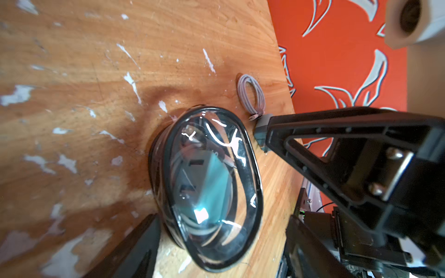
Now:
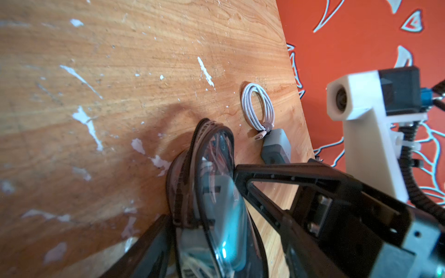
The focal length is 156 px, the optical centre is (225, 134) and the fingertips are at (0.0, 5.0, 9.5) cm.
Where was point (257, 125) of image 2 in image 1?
[250, 109]
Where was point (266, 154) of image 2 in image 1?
[257, 133]
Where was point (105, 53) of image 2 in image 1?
[141, 39]
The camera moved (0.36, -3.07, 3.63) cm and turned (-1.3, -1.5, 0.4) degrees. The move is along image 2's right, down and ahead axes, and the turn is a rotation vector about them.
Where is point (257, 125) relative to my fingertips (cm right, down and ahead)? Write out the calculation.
Same point in image 1: (250, 109)
Lens distortion: small
Corrected for the turn = (250, 109) rotated by (1.3, 1.5, -0.4) degrees = (254, 105)
Shift in y = 105 − 125 = -20 px
Pixels from centre = 105 − 134 = -29 px
Depth = (focal length × move down − pixels from centre × move ahead) ÷ shift = (156 × (-3.07) − (-29) × 3.63) ÷ (-20) = (-478.92 − (-105.27)) ÷ (-20) = -373.65 ÷ (-20) = 18.7 cm
Right of the camera = (x − centre x) × depth ÷ focal length = (257 − 225) × 18.7 ÷ 156 = 3.8 cm
Down from the camera = (y − centre y) × depth ÷ focal length = (125 − 134) × 18.7 ÷ 156 = -1.1 cm
From the fingertips = (right, down, depth) − fingertips = (3.8, -1.1, 18.7) − (0.0, 5.0, 9.5) = (3.8, -6.1, 9.2) cm
If I closed now, would that point be between the fingertips? no
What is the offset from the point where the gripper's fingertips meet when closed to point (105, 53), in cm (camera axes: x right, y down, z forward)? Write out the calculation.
Same point in image 1: (141, 39)
Lens distortion: small
Corrected for the turn = (141, 39) rotated by (1.3, 1.5, -0.4) degrees = (144, 36)
Shift in x = 144 − 105 = 39 px
Pixels from centre = 144 − 225 = -81 px
Depth = (focal length × move right − pixels from centre × move ahead) ÷ shift = (156 × 0.36 − (-81) × 3.63) ÷ 39 = (56.16 − (-294.03)) ÷ 39 = 350.19 ÷ 39 = 9.0 cm
Right of the camera ≈ -6.9 cm
Down from the camera ≈ -4.4 cm
From the fingertips = (right, down, depth) − fingertips = (-6.9, -4.4, 9.0) − (0.0, 5.0, 9.5) = (-6.9, -9.4, -0.5) cm
If I closed now, would that point be between the fingertips? no
